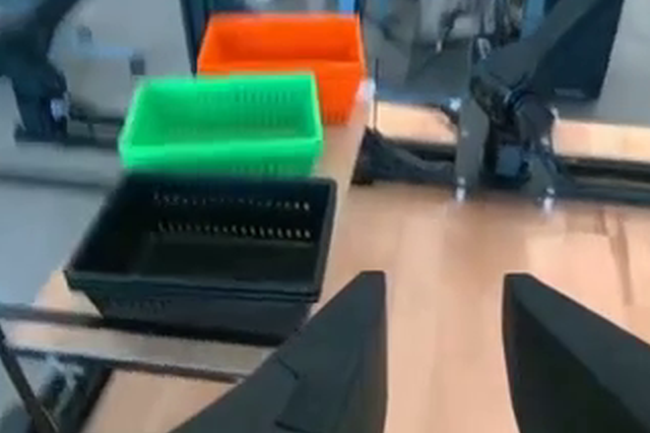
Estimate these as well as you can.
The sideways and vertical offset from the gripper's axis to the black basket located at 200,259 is 0.152 m left and 0.160 m down.
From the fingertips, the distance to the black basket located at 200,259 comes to 0.404 m.
